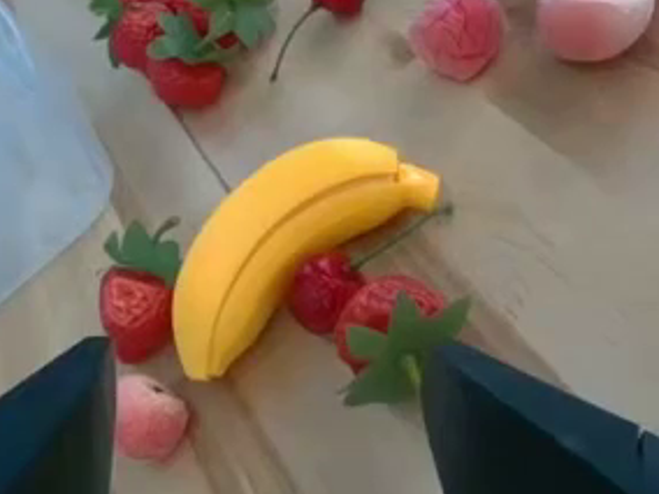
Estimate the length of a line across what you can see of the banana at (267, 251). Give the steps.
Actual span ~ 8.8 cm
Edges: (172, 327), (396, 150)
Span in pixels = sqrt((396 - 172)**2 + (327 - 150)**2) = 285 px
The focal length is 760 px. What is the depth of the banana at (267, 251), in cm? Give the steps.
Depth = focal length * actual span / span in pixels = 760 * 8.8 / 285 = 23.5 cm
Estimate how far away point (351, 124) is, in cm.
27.2
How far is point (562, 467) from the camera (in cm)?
7.3
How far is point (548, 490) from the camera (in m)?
0.076
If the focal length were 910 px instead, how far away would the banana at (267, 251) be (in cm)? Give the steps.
Depth = focal length * actual span / span in pixels = 910 * 8.8 / 285 = 28.1 cm
